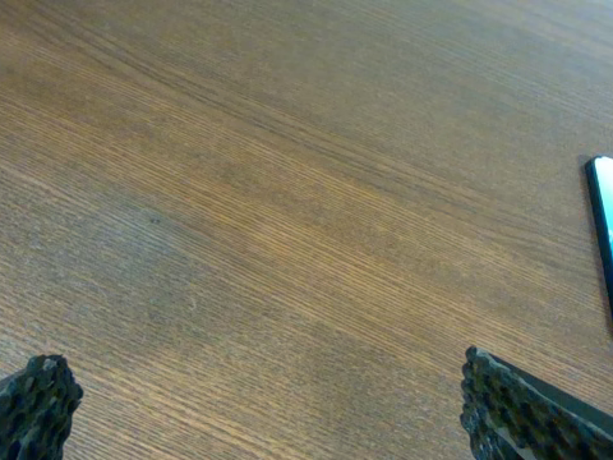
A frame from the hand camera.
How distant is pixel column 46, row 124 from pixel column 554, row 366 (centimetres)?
The real-world distance between pixel column 554, row 366 and pixel column 46, row 124 is approximately 32.0 cm.
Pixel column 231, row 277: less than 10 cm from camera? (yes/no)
No
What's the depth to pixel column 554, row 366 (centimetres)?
The depth of pixel column 554, row 366 is 23.5 cm.
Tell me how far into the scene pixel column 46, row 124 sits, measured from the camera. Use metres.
The camera sees pixel column 46, row 124 at a depth of 0.233 m.
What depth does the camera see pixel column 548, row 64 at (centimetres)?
The depth of pixel column 548, row 64 is 39.8 cm.
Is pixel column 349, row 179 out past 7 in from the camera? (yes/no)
Yes
